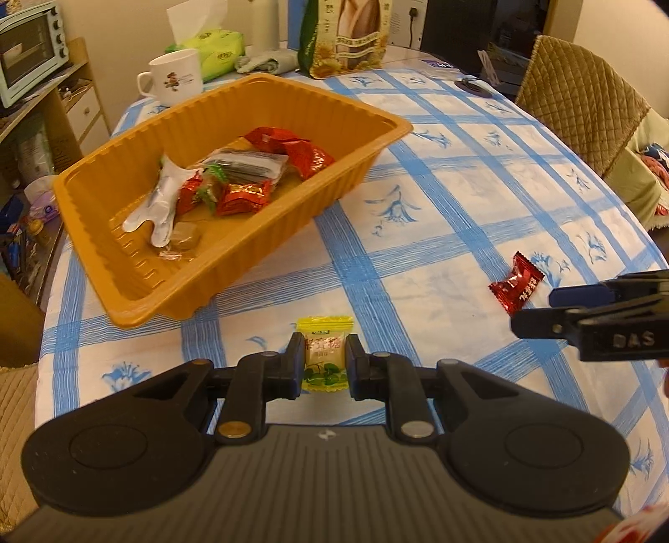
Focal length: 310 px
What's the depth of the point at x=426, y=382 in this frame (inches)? 3.5
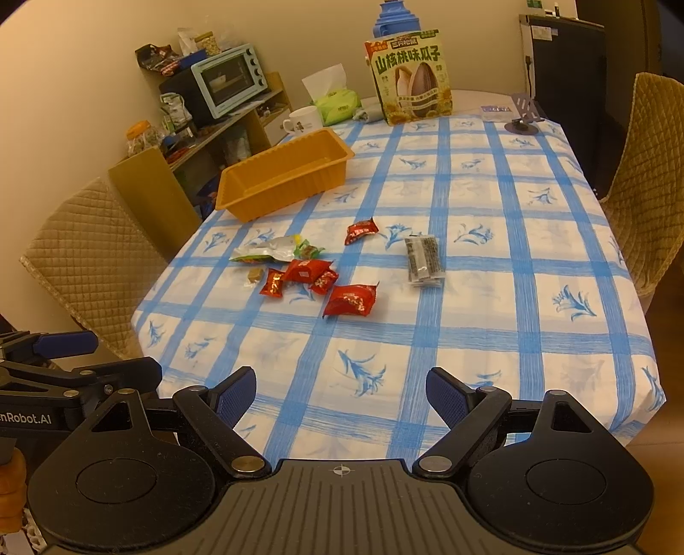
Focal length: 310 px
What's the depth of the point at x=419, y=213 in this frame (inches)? 18.9
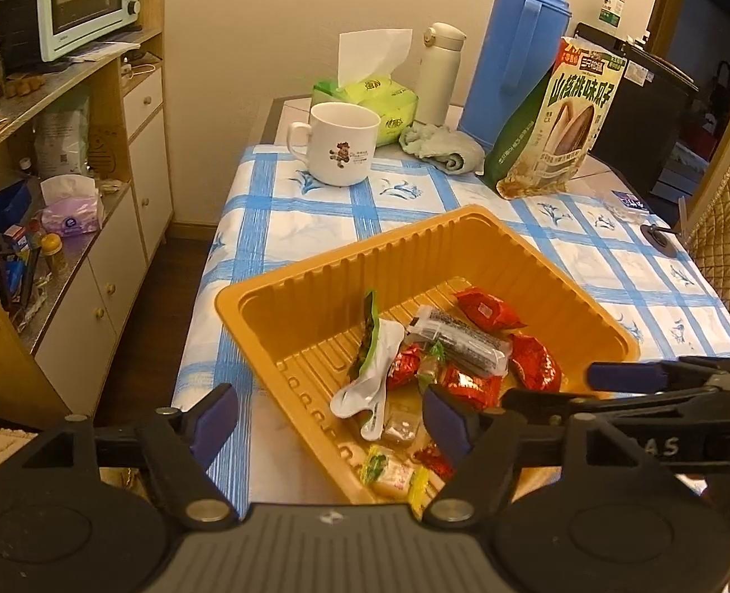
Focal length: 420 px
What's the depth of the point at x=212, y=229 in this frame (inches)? 56.2
